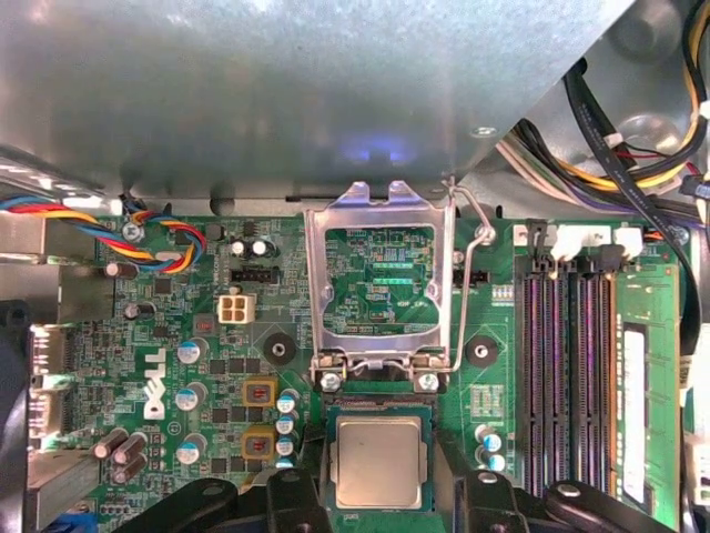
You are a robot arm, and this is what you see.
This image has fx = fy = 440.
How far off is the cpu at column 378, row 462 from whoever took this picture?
Roughly 6.0 inches from the viewpoint.
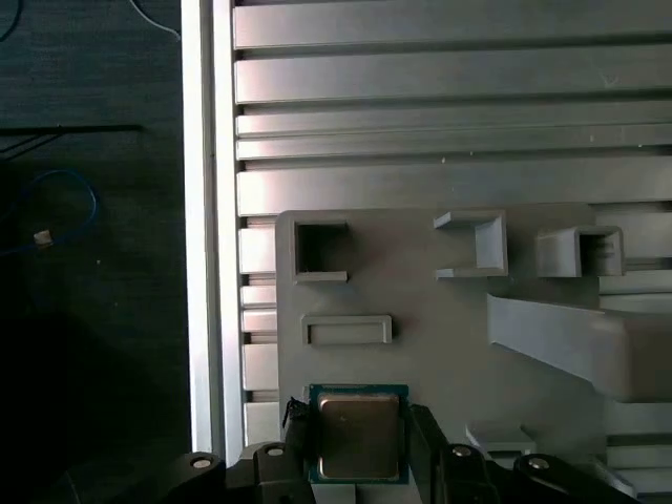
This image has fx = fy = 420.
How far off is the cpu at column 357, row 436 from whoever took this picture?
Roughly 5.9 inches from the viewpoint.
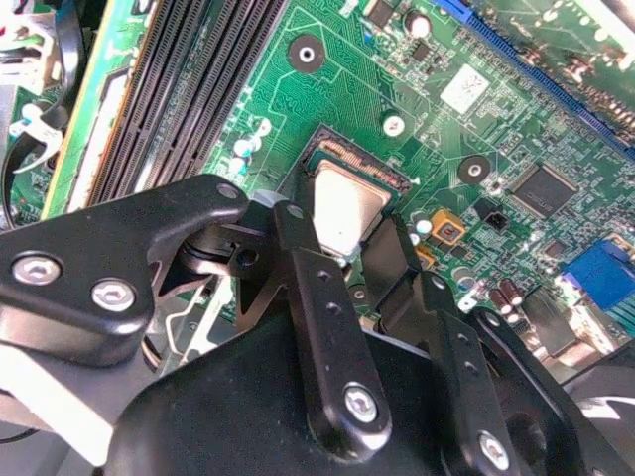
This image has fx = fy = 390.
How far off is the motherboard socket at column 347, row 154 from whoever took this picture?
Roughly 5.7 inches from the viewpoint.
